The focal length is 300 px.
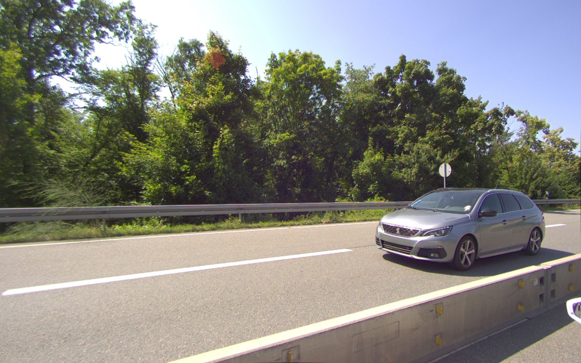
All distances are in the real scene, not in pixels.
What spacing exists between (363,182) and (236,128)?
10607mm

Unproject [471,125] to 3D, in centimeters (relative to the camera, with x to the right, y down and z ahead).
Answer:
(1263, -398, 2100)

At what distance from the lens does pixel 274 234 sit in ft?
27.9

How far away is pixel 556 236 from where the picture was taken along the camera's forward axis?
904 cm

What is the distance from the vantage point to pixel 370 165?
20531 millimetres

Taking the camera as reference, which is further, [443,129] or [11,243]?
[443,129]

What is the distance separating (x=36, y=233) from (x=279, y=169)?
20560mm

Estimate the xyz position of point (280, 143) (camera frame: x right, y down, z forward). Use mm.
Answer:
(-1073, -3297, 25290)

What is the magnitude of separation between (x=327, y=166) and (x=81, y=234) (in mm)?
25762

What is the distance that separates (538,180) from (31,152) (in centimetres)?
3784

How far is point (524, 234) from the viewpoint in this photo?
21.9ft

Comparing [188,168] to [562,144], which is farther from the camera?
[562,144]

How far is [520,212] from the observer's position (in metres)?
6.63

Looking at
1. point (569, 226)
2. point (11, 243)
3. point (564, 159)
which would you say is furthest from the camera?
point (564, 159)

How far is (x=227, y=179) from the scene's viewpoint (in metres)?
14.4

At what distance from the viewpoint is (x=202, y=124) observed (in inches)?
546

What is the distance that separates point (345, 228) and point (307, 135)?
17.8m

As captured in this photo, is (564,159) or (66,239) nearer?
(66,239)

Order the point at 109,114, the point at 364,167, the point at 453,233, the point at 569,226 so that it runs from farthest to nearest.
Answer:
the point at 109,114 → the point at 364,167 → the point at 569,226 → the point at 453,233

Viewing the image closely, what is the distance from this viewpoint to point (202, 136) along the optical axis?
1415 centimetres

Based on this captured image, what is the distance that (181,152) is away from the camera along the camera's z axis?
45.3 feet

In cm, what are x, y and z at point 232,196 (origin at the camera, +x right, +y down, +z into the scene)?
(-295, 59, 1456)

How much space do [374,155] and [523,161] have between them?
1957 centimetres
